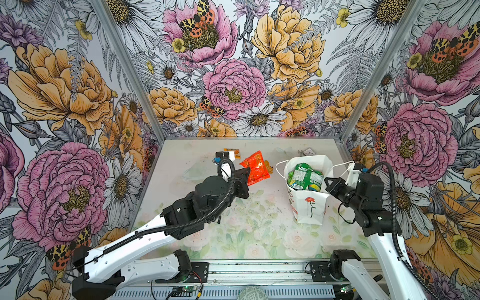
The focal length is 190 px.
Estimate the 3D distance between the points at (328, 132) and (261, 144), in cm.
45.7
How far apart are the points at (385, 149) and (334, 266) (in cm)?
60.3
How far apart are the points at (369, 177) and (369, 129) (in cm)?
60.8
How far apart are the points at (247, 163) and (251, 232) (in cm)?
40.6
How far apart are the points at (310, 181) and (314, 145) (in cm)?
49.6
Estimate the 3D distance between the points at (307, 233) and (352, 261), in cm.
23.3
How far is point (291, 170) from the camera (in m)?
0.861
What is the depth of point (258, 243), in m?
0.830
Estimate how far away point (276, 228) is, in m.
0.867
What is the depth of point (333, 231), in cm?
86.8
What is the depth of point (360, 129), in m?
1.106
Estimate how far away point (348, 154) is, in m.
1.226
